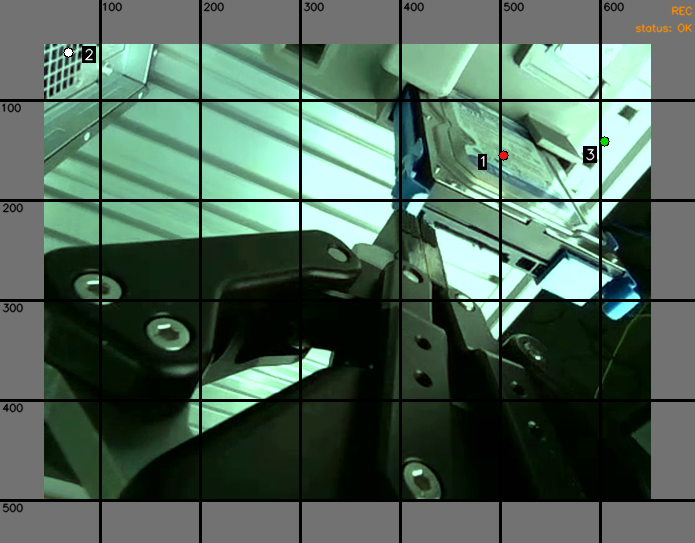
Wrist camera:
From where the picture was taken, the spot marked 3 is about 0.332m away.
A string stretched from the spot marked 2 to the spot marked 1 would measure 0.219m.
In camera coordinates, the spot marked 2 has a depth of 0.244m.
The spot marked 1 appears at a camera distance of 0.247m.
